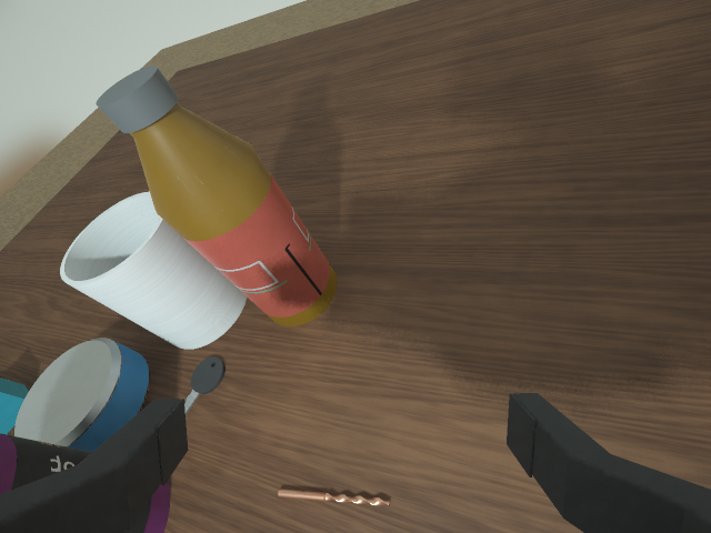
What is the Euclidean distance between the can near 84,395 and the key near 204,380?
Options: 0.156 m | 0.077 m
0.077 m

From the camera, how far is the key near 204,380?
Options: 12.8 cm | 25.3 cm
25.3 cm

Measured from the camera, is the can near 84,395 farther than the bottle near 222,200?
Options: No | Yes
Yes

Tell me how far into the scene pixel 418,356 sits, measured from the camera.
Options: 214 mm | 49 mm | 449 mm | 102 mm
214 mm

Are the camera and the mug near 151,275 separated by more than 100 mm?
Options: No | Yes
Yes

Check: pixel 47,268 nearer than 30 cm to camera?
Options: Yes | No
No

